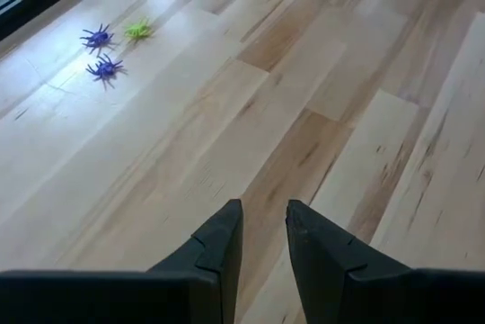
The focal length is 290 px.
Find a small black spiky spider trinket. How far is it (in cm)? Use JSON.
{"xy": [98, 40], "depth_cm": 30.0}
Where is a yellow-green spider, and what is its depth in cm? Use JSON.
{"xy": [137, 31], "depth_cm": 30.2}
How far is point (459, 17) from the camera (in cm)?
28.2
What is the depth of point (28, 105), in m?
0.262
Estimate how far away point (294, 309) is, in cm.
17.1
